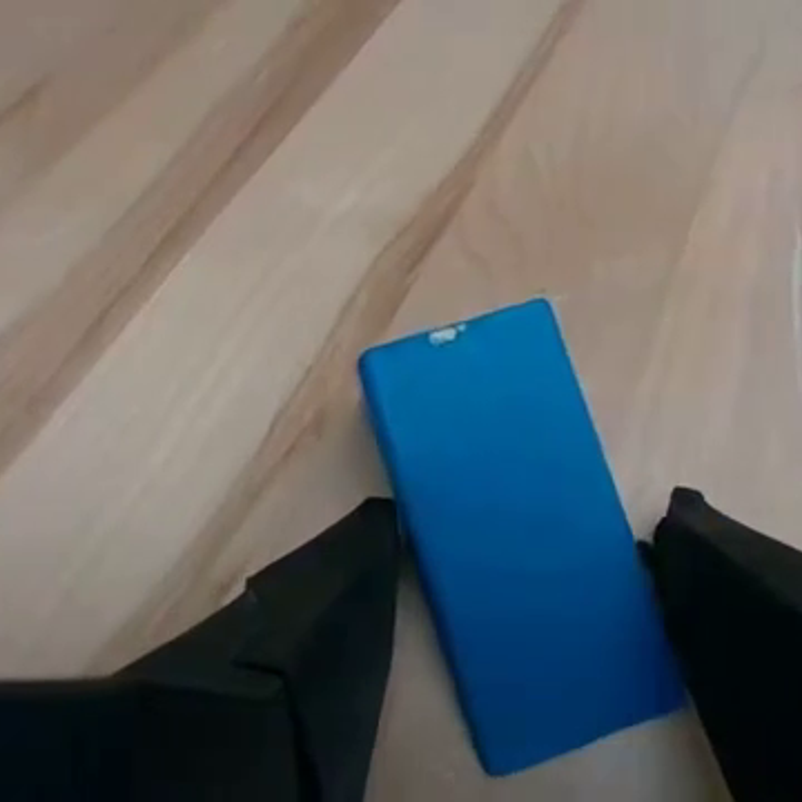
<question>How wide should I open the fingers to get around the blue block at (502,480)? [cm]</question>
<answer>2.8 cm</answer>
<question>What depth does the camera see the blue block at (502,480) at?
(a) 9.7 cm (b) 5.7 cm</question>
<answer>a</answer>
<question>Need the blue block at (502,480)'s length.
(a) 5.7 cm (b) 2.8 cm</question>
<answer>a</answer>
